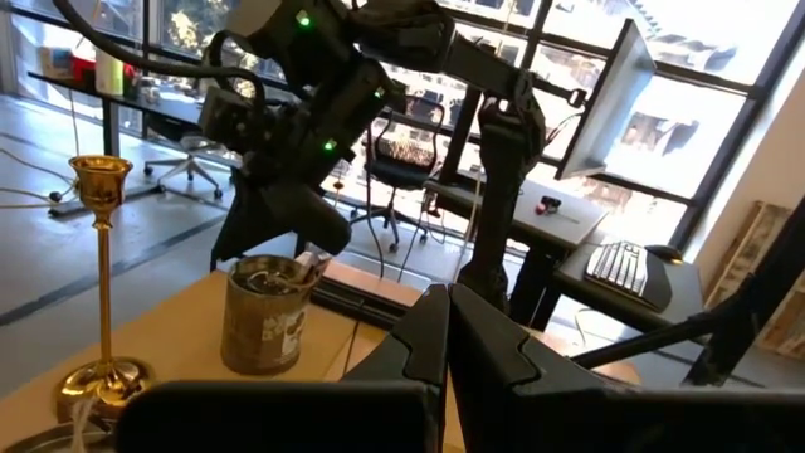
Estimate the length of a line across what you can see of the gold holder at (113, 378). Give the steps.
Real size ≈ 15.9 cm
Opposite edges: (104, 156), (104, 417)
Size in pixels = 417 − 156 = 261 px
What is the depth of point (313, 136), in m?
0.317
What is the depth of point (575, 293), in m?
0.999
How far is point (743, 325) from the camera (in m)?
0.583
